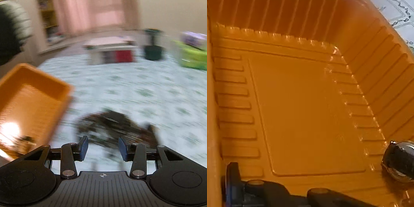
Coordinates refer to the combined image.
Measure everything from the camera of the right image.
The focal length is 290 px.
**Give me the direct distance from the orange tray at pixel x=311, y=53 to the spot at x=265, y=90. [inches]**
3.4 in

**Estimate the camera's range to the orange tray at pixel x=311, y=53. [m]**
0.313 m

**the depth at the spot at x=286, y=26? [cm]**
30.8 cm

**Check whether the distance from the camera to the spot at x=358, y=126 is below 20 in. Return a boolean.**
true

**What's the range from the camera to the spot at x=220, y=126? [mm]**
203 mm

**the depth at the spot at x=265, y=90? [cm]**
25.0 cm

